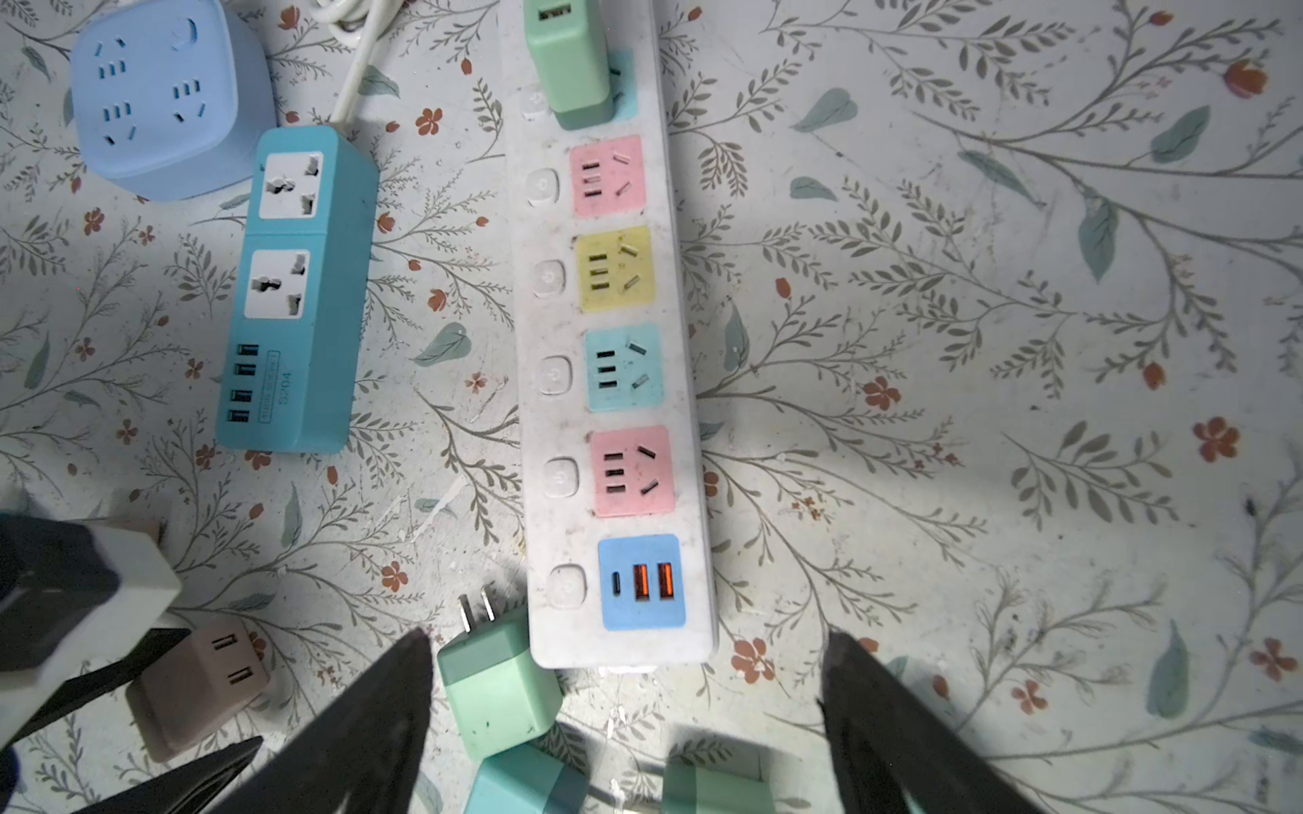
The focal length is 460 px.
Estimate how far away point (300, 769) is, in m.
0.061
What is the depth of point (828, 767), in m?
0.194
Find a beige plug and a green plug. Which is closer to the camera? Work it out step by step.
Beige plug: at (197, 684), depth ≈ 21.8 cm
Green plug: at (567, 63), depth ≈ 17.8 cm
Depths: 17.8 < 21.8
Closer to the camera: green plug
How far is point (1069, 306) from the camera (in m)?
0.201
